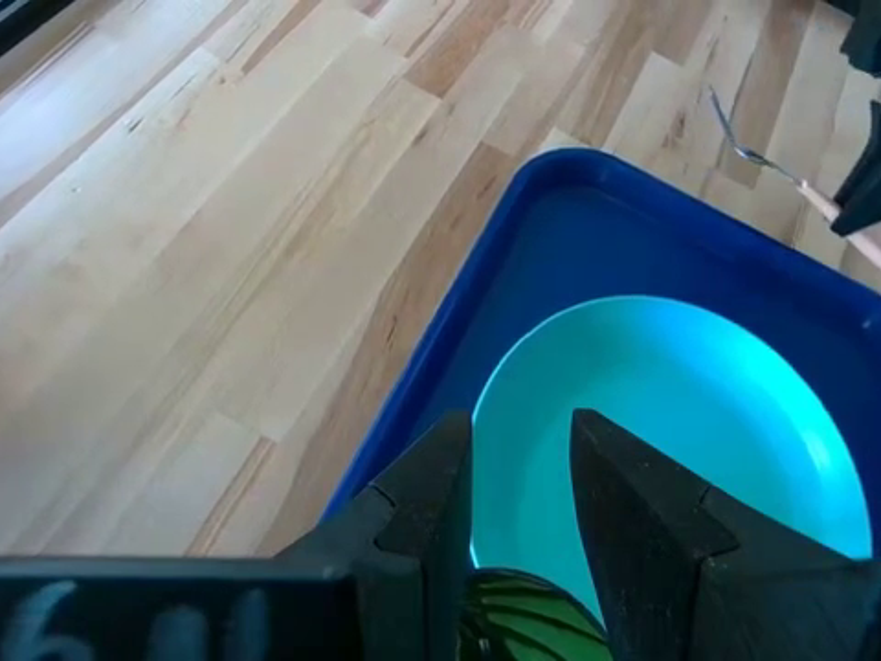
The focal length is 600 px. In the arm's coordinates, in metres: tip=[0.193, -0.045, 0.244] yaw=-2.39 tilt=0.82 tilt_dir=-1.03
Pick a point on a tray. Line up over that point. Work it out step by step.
Tray: at (599, 232)
Where the gripper would land: (398, 562)
Gap right in the picture ≈ 0.142 m
Gap up in the picture ≈ 0.241 m
Picture right, in the arm's axes = (cos(yaw), sin(yaw)) = (cos(-2.39), sin(-2.39)) = (-0.731, -0.683)
Picture up, in the arm's axes = (-sin(yaw), cos(yaw)) = (0.683, -0.731)
Move = gap right × picture right + gap up × picture up = 0.142 × (-0.731, -0.683) + 0.241 × (0.683, -0.731) = (0.061, -0.273) m
Target = tip + move = (0.193, -0.045) + (0.061, -0.273) = (0.254, -0.318) m
Distance to move = √(0.061² + (-0.273)²) = 0.280 m
Lined up to begin with (within 0.02 m)? 0.280 ≥ 0.02, so no
